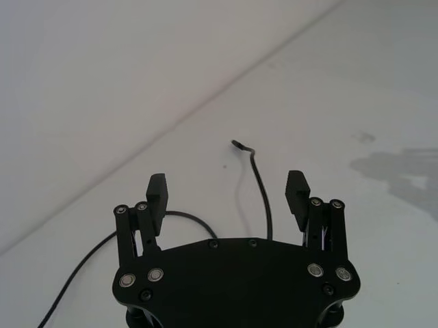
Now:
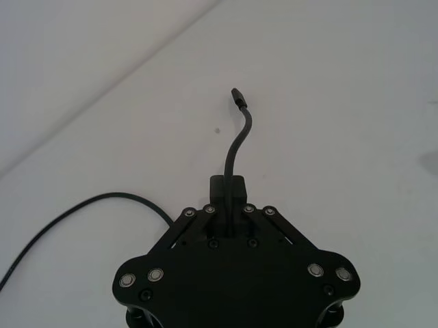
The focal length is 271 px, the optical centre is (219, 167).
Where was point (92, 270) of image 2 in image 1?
hidden
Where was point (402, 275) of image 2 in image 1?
[349, 221]
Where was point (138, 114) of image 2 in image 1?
[167, 166]
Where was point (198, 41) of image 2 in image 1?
[206, 120]
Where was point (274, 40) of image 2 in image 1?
[257, 116]
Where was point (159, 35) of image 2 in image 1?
[177, 119]
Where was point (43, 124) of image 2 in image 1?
[88, 180]
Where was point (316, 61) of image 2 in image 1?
[285, 124]
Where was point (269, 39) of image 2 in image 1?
[254, 115]
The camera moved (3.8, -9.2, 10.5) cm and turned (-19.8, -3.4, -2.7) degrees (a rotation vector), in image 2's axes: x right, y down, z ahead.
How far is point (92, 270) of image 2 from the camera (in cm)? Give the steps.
Same point in image 1: hidden, so can't triangulate
Depth by eye ≈ 23.3 cm
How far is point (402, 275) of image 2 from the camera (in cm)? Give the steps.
Same point in image 1: (349, 221)
Lens distortion: small
With the camera's turn undone = (349, 221) rotated by (19.8, 3.4, 2.7) degrees = (367, 133)
Parallax in y = 133 - 275 = -142 px
Pixels from centre = 133 - 167 = -34 px
Depth = (focal length * move down - pixels from centre * move ahead) / parallax = (271 * (-9.2) - (-34) * 10.5) / (-142) = (-2493.2 - (-357)) / (-142) = -2136.2 / (-142) = 15.0 cm
